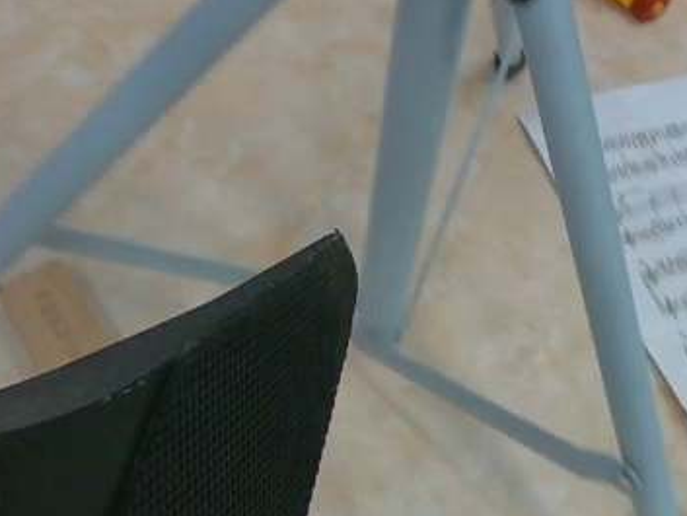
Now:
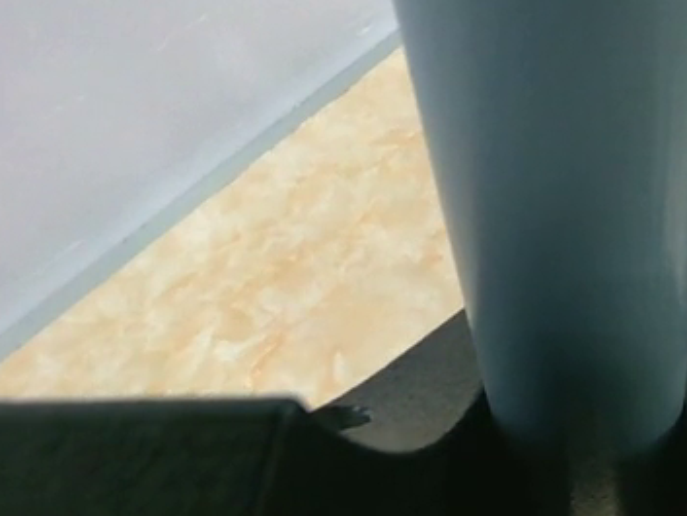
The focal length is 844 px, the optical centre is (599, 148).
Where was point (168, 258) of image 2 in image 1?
out of view
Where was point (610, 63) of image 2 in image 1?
moved
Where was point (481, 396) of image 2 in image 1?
on the gripper
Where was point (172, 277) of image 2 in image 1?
out of view
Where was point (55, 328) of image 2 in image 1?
out of view
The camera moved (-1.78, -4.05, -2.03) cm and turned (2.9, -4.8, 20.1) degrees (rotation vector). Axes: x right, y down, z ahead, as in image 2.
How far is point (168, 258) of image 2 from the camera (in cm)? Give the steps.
In image 1: out of view, so can't triangulate
Depth by eye ≈ 51.3 cm
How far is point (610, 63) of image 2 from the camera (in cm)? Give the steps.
In image 1: it moved, so can't triangulate
Depth by eye ≈ 5.0 cm
